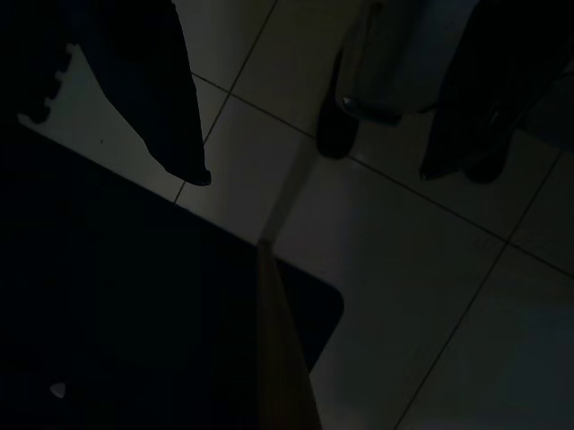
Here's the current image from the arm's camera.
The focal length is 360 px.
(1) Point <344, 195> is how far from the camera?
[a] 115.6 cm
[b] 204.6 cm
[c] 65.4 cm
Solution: [c]
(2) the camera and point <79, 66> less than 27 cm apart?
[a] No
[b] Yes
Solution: [a]
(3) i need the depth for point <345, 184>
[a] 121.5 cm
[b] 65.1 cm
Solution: [b]
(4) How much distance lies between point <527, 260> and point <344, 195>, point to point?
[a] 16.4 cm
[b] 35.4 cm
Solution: [b]
